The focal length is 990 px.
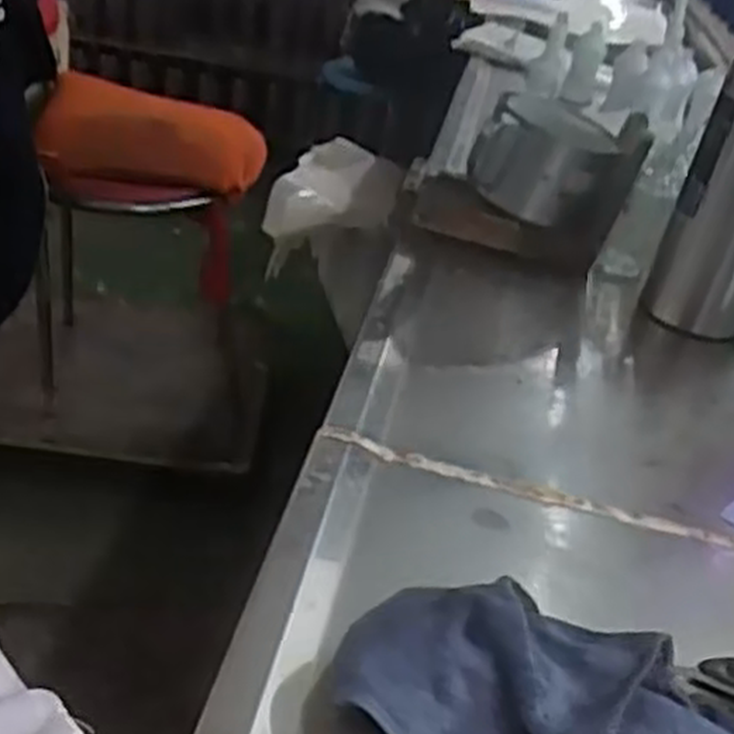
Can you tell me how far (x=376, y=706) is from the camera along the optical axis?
17.88 inches

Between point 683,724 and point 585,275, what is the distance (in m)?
0.61

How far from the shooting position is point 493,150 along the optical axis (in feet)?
3.36

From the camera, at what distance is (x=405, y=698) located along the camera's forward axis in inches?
18.06

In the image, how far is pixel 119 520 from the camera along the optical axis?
160.6 centimetres

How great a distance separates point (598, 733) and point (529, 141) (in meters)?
0.71

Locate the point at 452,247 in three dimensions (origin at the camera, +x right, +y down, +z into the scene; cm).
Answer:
(8.9, -12.3, 106.3)

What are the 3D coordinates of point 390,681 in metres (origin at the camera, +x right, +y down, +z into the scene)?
(0.012, 0.151, 0.462)

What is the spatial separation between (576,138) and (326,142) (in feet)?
4.50

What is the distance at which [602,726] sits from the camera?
428 mm

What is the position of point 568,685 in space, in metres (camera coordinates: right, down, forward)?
(0.098, 0.154, 0.467)

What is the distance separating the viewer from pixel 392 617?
19.34 inches

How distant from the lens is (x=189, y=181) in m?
1.59

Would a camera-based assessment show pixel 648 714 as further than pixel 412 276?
No

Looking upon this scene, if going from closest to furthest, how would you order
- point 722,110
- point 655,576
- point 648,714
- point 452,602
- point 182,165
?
point 648,714, point 452,602, point 655,576, point 722,110, point 182,165

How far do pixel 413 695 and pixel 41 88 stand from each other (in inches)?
52.11

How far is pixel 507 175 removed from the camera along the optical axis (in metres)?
1.04

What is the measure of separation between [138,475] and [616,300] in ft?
2.96

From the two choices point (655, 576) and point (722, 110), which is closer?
point (655, 576)

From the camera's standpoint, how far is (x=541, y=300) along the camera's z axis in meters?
0.99

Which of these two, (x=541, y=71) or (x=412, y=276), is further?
(x=541, y=71)

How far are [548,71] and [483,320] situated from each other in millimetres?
793

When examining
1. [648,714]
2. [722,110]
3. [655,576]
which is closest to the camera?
[648,714]
